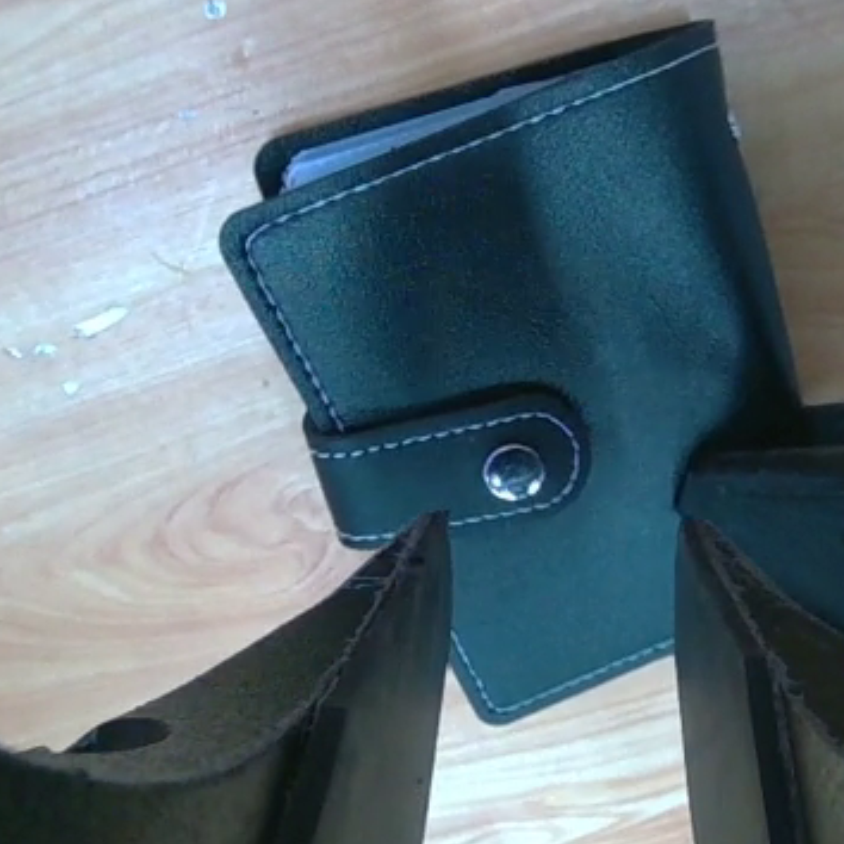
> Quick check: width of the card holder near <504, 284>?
0.078 meters
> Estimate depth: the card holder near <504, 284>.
0.156 meters
